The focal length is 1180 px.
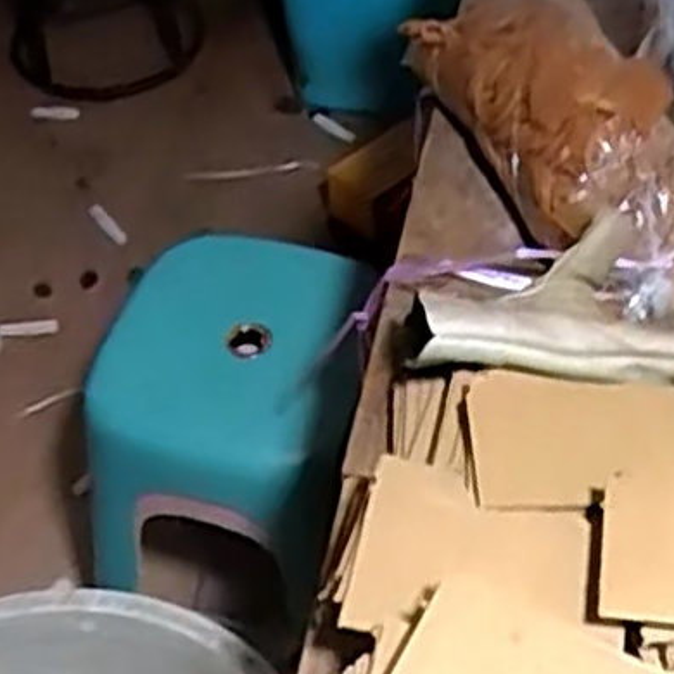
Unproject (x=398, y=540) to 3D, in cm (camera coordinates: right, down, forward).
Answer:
(3.2, 10.5, 61.2)

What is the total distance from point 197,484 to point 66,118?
1.206 meters

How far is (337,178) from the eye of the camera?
1954mm

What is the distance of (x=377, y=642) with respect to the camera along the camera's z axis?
567mm

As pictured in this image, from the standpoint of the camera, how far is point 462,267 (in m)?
0.830

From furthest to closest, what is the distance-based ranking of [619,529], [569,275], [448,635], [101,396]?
[101,396], [569,275], [619,529], [448,635]

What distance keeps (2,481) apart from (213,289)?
675 millimetres

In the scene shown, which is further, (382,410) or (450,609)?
(382,410)

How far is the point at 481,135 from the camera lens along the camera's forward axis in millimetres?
901

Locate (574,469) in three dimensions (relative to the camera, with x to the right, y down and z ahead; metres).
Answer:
(0.128, 0.071, 0.635)

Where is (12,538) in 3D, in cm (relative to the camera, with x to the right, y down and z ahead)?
(-45.4, 28.3, 167.9)

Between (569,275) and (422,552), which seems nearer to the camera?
(422,552)

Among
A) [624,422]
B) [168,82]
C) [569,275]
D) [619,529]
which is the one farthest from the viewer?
[168,82]

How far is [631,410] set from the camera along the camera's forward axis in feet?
2.183

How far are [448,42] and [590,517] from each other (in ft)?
1.503

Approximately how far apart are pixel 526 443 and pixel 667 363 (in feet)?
0.344

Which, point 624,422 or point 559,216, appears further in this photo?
point 559,216

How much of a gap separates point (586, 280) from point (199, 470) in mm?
529

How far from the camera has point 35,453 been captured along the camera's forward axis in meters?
1.749

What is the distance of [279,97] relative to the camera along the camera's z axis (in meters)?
2.262

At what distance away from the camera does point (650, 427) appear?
0.654m

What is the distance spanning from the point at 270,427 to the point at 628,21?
1.697ft

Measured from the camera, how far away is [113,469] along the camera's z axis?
1.202m
